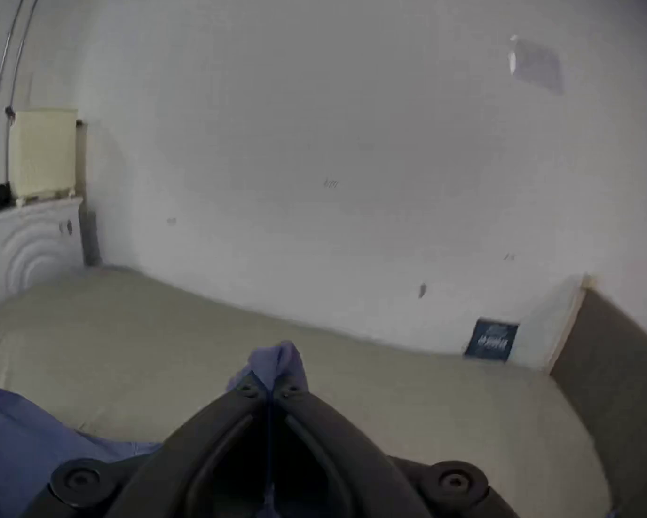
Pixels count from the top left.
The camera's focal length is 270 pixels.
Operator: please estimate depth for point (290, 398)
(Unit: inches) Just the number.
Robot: 3.4
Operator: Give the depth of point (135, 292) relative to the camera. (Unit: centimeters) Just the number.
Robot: 86.8
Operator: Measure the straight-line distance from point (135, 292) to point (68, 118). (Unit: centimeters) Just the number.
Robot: 104.4
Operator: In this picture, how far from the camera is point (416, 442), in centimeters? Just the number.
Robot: 46.4
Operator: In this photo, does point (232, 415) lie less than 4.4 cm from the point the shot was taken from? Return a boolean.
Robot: False
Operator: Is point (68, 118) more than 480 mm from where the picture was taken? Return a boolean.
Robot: True
